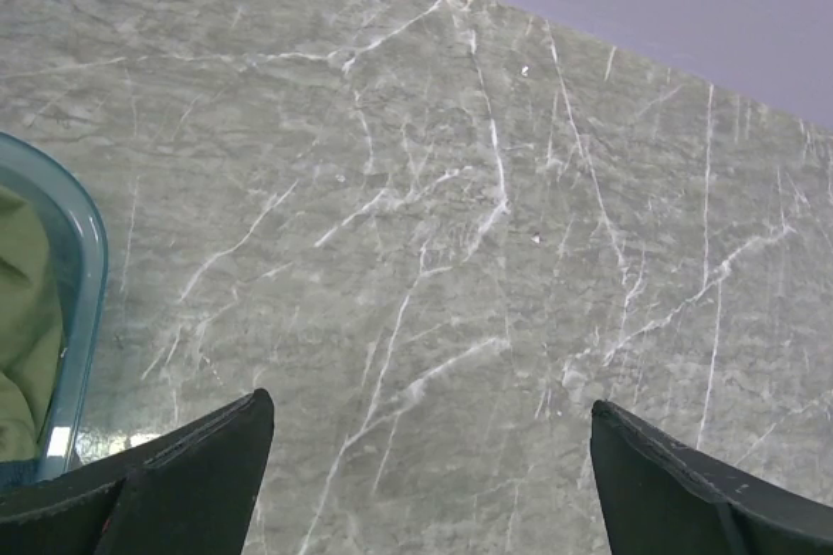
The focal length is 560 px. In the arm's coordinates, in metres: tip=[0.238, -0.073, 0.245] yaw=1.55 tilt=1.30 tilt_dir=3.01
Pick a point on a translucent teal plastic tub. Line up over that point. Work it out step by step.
Translucent teal plastic tub: pixel (64, 206)
Where the gripper would land: (298, 503)
Gap right in the picture ~ -0.148 m
Gap up in the picture ~ 0.133 m
Picture right, in the arm's axes = (cos(yaw), sin(yaw)) = (cos(1.55), sin(1.55)) = (0.021, 1.000)
Picture up, in the arm's axes = (-sin(yaw), cos(yaw)) = (-1.000, 0.021)
Move = gap right * picture right + gap up * picture up = -0.148 * (0.021, 1.000) + 0.133 * (-1.000, 0.021) = (-0.136, -0.145) m
Goal = tip + move = (0.238, -0.073) + (-0.136, -0.145) = (0.102, -0.218) m
Distance to move = sqrt((-0.136)**2 + (-0.145)**2) = 0.199 m
Lined up to begin with (within 0.02 m)? 0.199 >= 0.02, so no
